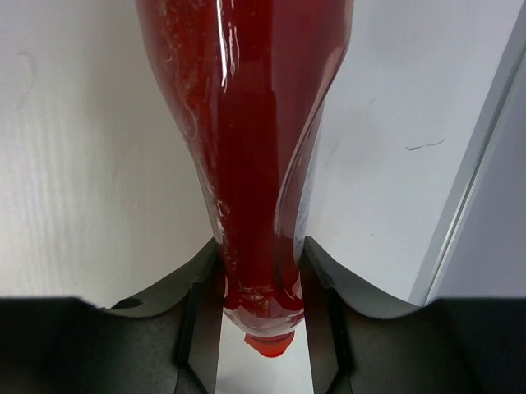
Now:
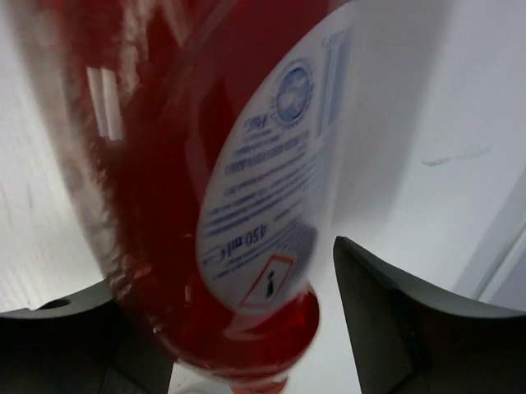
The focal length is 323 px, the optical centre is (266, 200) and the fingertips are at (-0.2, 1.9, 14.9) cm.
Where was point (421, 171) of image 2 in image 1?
[400, 156]
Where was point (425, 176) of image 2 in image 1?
[404, 159]
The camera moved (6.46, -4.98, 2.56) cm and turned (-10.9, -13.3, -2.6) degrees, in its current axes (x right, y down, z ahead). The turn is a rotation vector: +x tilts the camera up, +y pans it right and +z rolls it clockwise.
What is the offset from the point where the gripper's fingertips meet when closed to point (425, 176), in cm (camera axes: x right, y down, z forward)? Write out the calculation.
In image 1: (404, 159)
Lens distortion: small
Without the rotation = (404, 159) rotated by (10.9, 13.3, 2.6) degrees = (518, 92)
Shift in x = 518 - 425 = 93 px
Pixels from centre = 518 - 266 = 252 px
Depth = (focal length × move right - pixels from centre × move ahead) / shift = (323 × 6.46 - 252 × 2.56) / 93 = (2086.58 - 645.12) / 93 = 1441.46 / 93 = 15.5 cm
Right of the camera = (x - centre x) × depth / focal length = (425 - 266) × 15.5 / 323 = 7.6 cm
Down from the camera = (y - centre y) × depth / focal length = (176 - 200) × 15.5 / 323 = -1.2 cm
From the fingertips = (right, down, depth) - fingertips = (7.6, -1.2, 15.5) - (-0.2, 1.9, 14.9) = (7.8, -3.1, 0.6) cm
Between the fingers? no
